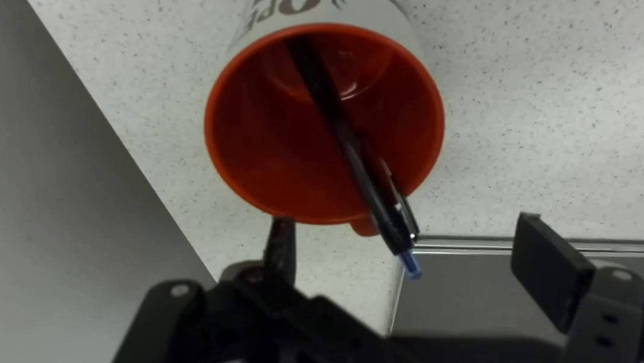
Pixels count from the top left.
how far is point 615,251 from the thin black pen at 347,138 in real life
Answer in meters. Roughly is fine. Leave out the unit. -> 0.27
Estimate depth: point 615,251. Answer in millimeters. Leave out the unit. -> 323
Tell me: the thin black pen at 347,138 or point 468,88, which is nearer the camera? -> thin black pen at 347,138
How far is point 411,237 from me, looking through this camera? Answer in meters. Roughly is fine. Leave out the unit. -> 0.16
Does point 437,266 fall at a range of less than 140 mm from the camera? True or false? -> false
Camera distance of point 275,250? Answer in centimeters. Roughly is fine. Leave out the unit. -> 13
